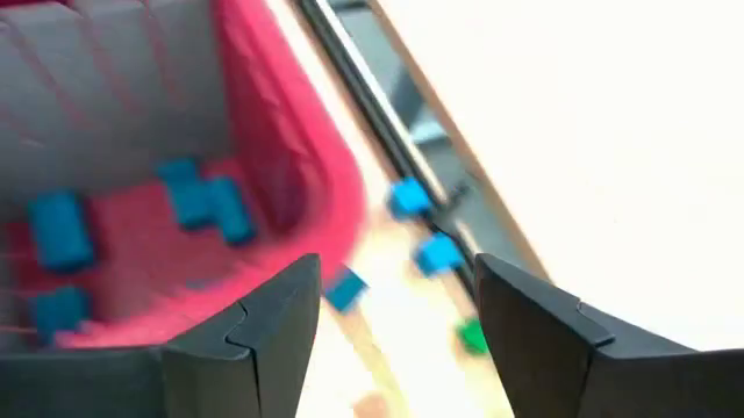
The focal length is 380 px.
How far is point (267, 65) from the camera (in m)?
0.207
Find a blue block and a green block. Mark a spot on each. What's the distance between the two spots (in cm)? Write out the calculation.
Blue block: pixel (65, 253), depth ≈ 29.7 cm
Green block: pixel (471, 336), depth ≈ 35.8 cm
Difference across the image ≈ 34.9 cm
Depth difference = 35.8 − 29.7 = 6.1 cm
Straight-line distance = √(difference across the image² + depth difference²) = √(34.9² + 6.1²) = 35.4 cm
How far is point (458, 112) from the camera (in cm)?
44.0
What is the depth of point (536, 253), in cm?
37.8
